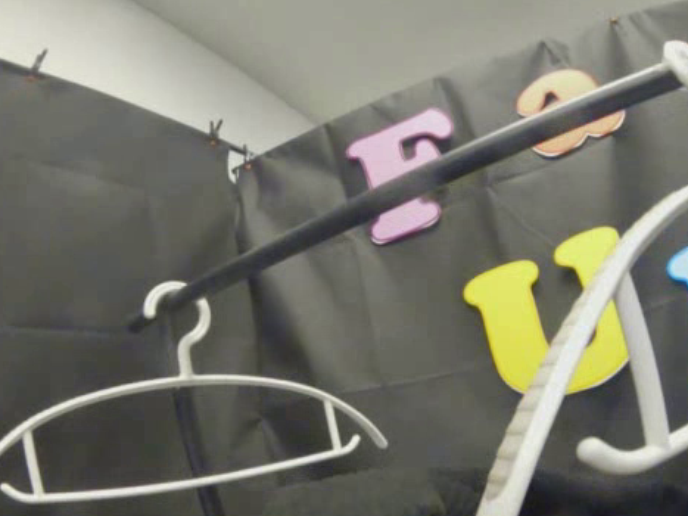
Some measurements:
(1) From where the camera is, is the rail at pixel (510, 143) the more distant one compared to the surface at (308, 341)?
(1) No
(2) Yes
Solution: 1
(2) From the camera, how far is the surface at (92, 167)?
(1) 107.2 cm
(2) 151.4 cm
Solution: 1
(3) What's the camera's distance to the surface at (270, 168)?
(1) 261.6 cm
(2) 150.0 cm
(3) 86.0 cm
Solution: 2
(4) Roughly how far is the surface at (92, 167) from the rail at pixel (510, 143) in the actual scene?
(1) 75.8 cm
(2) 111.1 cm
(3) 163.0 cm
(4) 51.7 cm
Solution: 2
